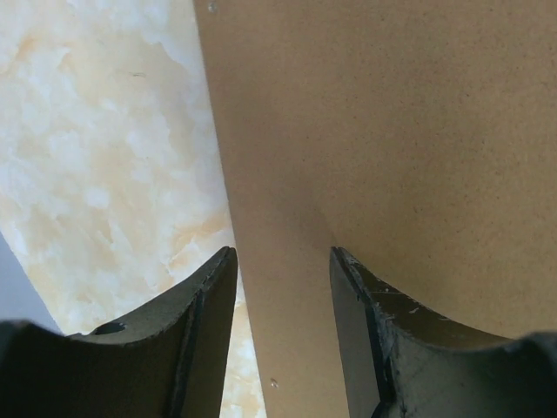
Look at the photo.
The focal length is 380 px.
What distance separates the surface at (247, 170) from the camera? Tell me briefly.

Depth: 17.7 centimeters.

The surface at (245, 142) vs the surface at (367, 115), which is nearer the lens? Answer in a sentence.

The surface at (367, 115) is nearer the lens.

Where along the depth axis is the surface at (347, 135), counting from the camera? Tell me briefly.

About 15.0 centimeters.

